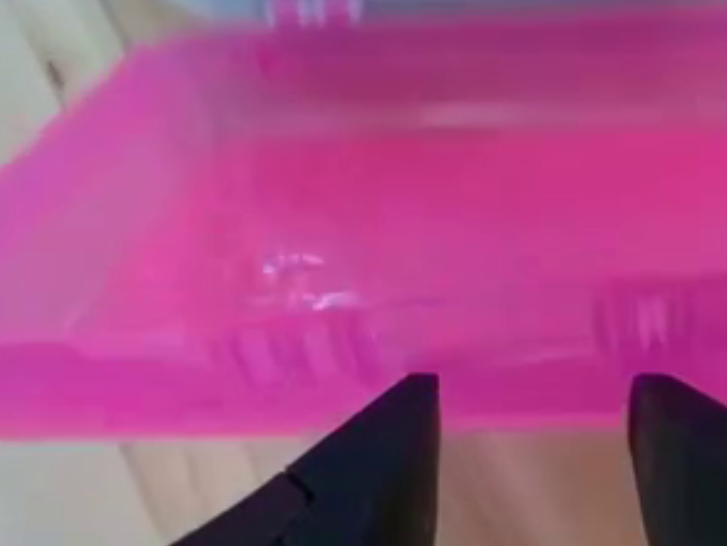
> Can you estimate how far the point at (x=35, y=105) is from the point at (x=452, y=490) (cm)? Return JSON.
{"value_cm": 18.0}
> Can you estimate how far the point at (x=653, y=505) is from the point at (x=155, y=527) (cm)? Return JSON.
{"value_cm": 16.3}
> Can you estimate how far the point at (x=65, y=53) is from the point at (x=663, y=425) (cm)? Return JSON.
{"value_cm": 24.4}
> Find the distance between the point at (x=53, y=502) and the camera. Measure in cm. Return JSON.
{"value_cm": 23.1}
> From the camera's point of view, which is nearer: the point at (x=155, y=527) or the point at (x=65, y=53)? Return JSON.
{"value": "point at (x=155, y=527)"}
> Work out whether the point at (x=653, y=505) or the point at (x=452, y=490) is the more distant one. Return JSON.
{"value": "point at (x=452, y=490)"}
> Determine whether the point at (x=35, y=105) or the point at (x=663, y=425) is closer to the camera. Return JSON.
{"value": "point at (x=663, y=425)"}
